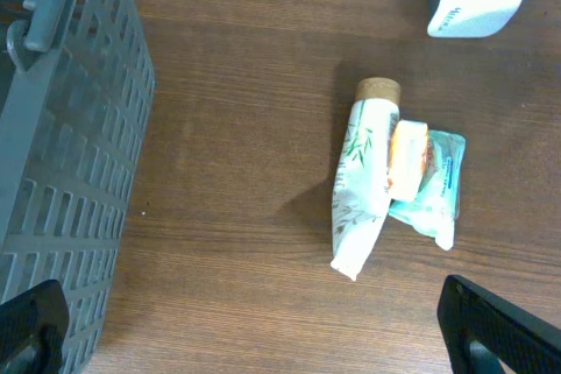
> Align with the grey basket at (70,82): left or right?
Left.
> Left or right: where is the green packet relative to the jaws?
Right.
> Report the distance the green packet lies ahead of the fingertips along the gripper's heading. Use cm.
24.7 centimetres.
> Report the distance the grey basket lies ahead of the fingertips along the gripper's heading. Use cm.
15.3 centimetres.
